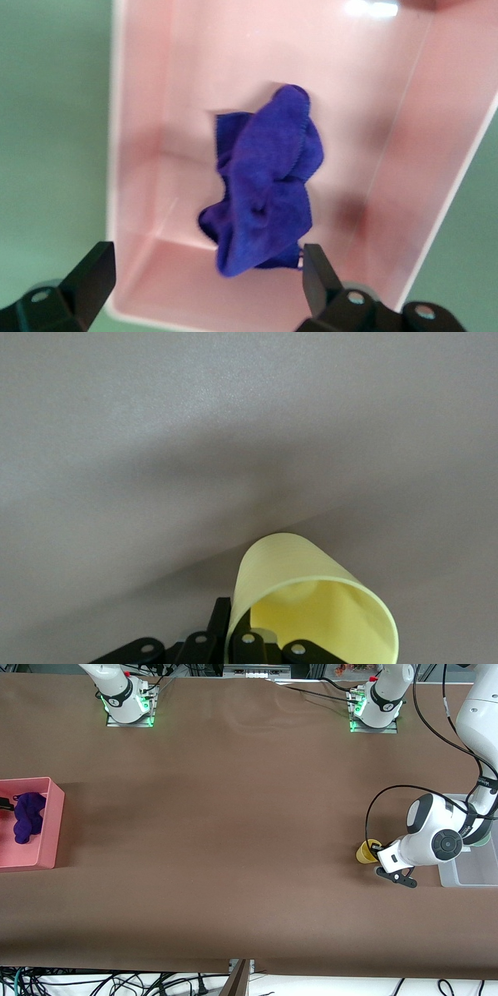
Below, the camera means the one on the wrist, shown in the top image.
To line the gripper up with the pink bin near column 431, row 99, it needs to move seventeen centimetres right.
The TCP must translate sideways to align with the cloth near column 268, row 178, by four centimetres right.
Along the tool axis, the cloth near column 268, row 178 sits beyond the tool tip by twelve centimetres.
